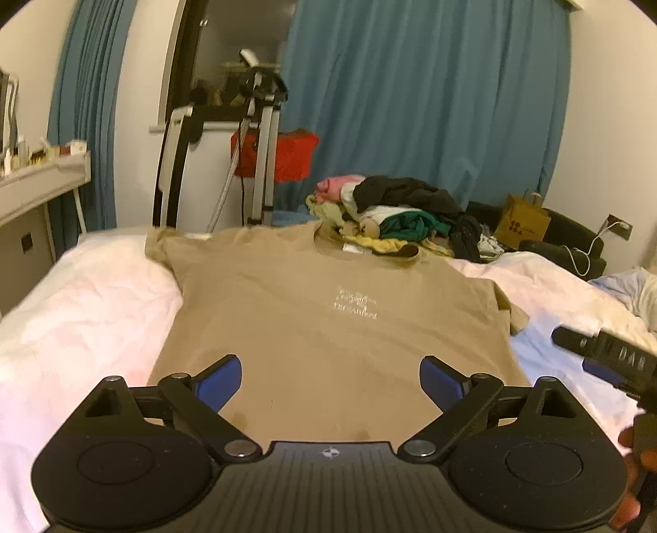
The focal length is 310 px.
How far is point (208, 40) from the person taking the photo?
1187mm

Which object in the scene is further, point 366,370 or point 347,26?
point 347,26

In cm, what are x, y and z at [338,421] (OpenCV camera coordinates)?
(0.4, 11.7, 25.1)

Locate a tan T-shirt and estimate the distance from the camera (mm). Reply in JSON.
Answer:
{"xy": [312, 312], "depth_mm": 383}

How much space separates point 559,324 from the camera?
0.490 metres

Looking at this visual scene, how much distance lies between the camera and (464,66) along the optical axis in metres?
1.208

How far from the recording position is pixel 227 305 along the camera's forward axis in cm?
35.8

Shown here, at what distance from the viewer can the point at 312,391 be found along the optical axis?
10.78 inches

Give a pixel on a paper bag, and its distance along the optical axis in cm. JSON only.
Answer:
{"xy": [521, 222], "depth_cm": 143.1}

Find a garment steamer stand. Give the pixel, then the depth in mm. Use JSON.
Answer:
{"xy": [258, 135], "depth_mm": 904}

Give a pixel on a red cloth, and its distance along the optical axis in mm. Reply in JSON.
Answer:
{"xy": [283, 156], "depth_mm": 1084}

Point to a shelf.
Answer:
(41,181)

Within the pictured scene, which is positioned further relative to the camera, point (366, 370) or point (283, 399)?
point (366, 370)

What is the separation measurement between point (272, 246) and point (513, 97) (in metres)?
1.790

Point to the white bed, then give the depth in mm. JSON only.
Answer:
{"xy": [82, 312], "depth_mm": 296}

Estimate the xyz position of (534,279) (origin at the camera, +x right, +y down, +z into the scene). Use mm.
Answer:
(488, -21, 636)

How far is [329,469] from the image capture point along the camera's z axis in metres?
0.054

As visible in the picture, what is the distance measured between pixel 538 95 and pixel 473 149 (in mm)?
701

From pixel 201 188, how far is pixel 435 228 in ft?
3.922

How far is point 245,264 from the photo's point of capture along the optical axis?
0.439 m

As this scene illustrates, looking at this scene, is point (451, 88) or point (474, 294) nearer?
point (474, 294)

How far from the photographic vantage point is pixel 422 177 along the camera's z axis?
153.5 cm

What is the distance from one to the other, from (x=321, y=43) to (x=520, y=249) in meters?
1.310
